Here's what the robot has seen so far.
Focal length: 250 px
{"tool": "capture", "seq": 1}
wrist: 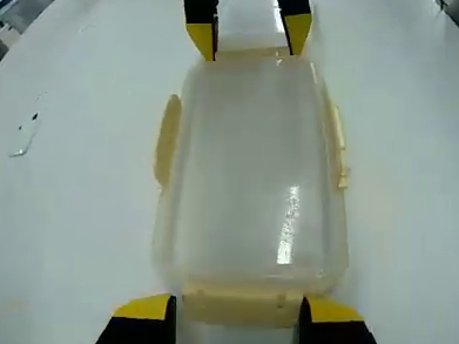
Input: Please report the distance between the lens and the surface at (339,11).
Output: Approx. 224 mm.
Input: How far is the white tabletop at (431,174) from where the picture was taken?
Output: Approx. 131 mm.
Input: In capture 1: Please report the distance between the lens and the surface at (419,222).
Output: Approx. 121 mm.
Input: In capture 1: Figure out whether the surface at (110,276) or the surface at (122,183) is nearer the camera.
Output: The surface at (110,276).
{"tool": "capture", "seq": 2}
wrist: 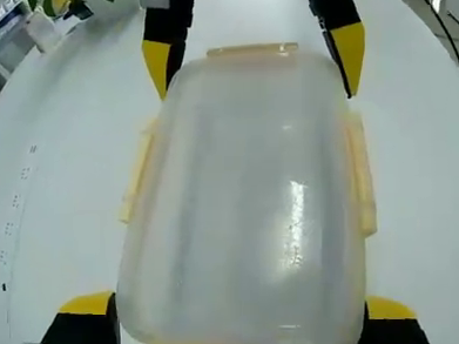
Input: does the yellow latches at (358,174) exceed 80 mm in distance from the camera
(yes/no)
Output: Yes.
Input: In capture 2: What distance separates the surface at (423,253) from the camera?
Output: Approx. 130 mm.
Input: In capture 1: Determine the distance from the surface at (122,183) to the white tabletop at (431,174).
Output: Approx. 225 mm.
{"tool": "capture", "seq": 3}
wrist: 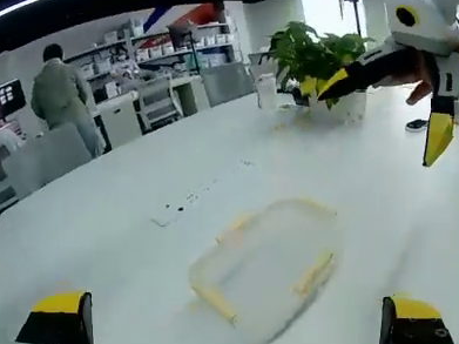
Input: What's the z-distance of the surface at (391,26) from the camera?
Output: Approx. 197 mm.
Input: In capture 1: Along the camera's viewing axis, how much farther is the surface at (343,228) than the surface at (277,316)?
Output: Approx. 20 mm.
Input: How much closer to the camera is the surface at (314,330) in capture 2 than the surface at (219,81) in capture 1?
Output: 124 mm.
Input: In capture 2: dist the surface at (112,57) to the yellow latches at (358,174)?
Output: Approx. 410 mm.
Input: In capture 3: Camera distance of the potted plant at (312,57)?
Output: Approx. 626 mm.
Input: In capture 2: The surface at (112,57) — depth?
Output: Approx. 354 mm.
